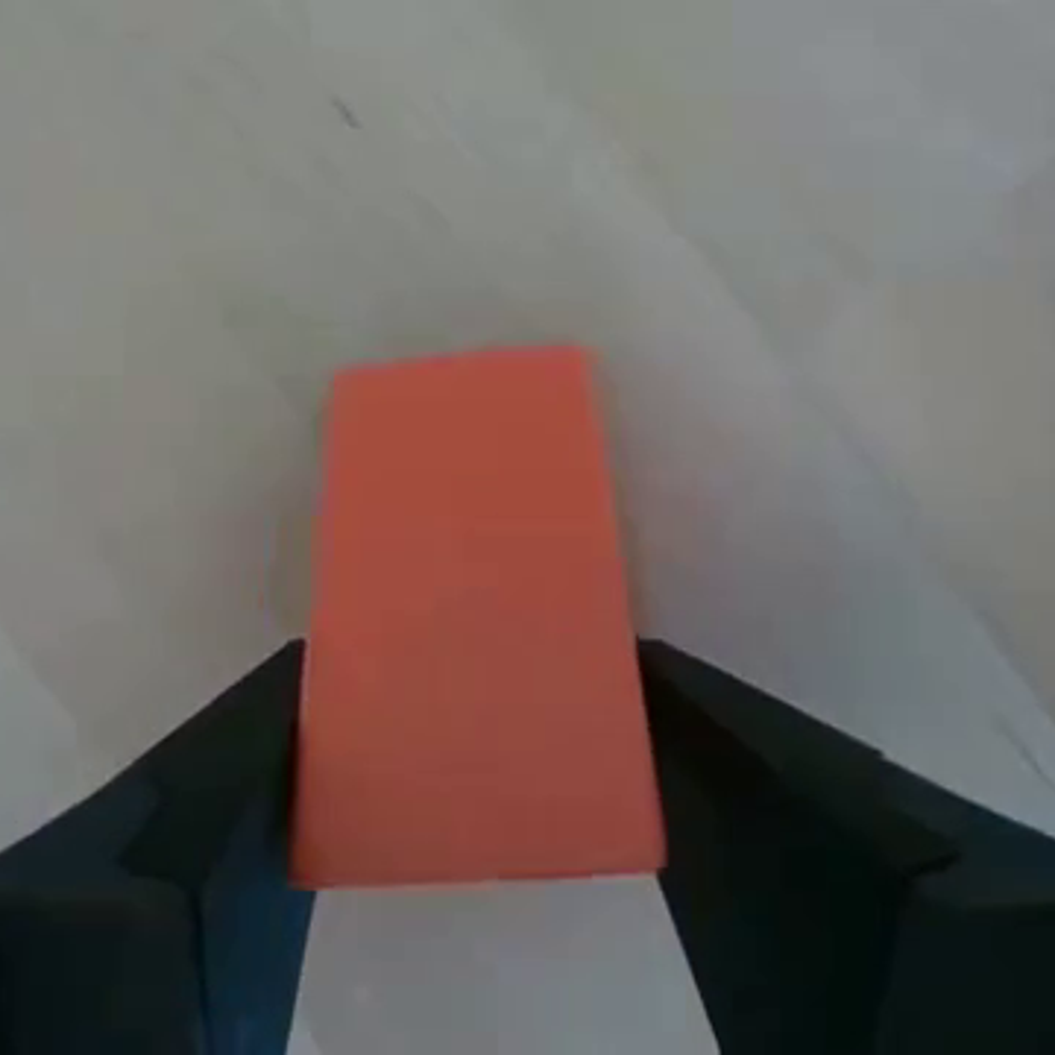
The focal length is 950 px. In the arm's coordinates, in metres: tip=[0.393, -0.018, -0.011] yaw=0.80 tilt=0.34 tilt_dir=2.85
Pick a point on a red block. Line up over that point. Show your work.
Red block: pixel (482, 590)
Where the gripper would land: (499, 686)
Gap right in the image ≈ -0.001 m
Gap up in the image ≈ 0.013 m
Image right, in the arm's axes = (cos(yaw), sin(yaw)) = (cos(0.80), sin(0.80)) = (0.697, 0.717)
Image up, in the arm's axes = (-sin(yaw), cos(yaw)) = (-0.717, 0.697)
Move = gap right * image right + gap up * image up = -0.001 * (0.697, 0.717) + 0.013 * (-0.717, 0.697) = (-0.010, 0.008) m
Target = tip + move = (0.393, -0.018) + (-0.010, 0.008) = (0.383, -0.010) m
Distance to move = sqrt((-0.010)^2 + 0.008^2) = 0.013 m
Lined up already (within 0.02 m)? 0.013 < 0.02, so yes
